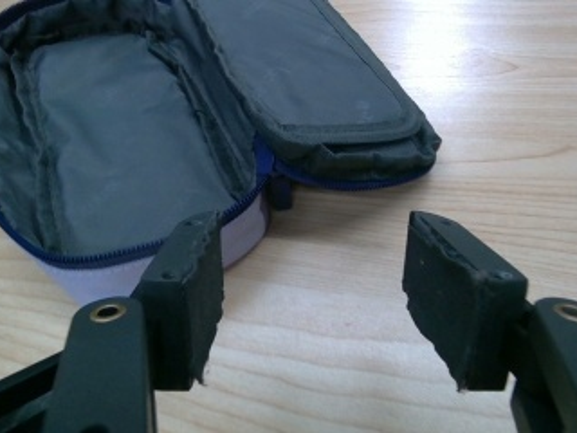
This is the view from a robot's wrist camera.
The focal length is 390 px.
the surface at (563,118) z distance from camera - 207 millimeters.
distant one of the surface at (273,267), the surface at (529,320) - The surface at (273,267).
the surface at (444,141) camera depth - 208 millimeters.
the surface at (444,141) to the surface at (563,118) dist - 63 millimeters.
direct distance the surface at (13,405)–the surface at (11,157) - 171 millimeters.
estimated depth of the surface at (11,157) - 192 millimeters.
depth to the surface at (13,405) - 62 millimeters.
